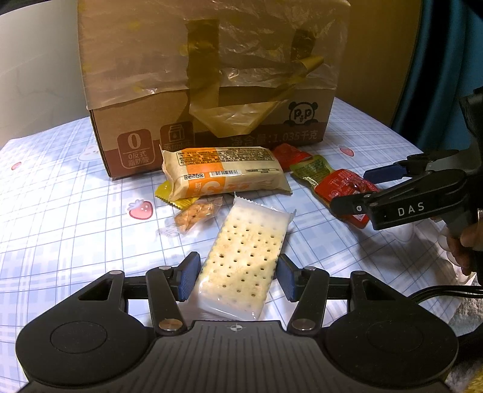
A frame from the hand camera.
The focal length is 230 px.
As for the white cracker pack seen at (244, 260) and the checked strawberry cloth seen at (60, 212), the farther away is the checked strawberry cloth.
The range from the camera to the taped cardboard box seen at (211, 91) is 19.4cm.
The width across the white cracker pack seen at (244, 260) works out to 4.4cm.
The long orange-and-beige pack seen at (223, 172) is at a depth of 19.1cm.
